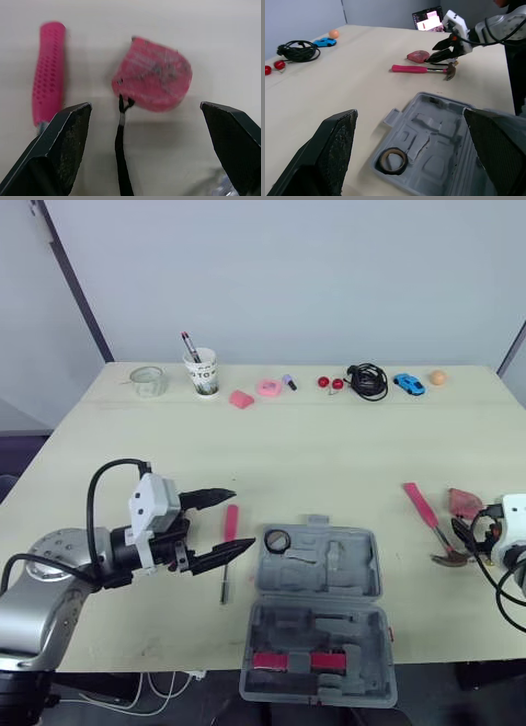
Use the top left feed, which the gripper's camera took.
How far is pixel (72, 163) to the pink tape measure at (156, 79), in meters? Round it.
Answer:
Roughly 0.08 m in a straight line.
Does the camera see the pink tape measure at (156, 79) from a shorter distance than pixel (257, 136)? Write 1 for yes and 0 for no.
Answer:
0
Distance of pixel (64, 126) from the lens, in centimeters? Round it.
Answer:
6 cm.
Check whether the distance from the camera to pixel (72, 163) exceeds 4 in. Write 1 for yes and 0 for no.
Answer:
0
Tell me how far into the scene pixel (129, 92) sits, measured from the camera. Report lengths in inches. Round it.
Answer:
I'd estimate 4 in.
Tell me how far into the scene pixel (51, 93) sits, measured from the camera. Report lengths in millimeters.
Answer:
117 mm from the camera.
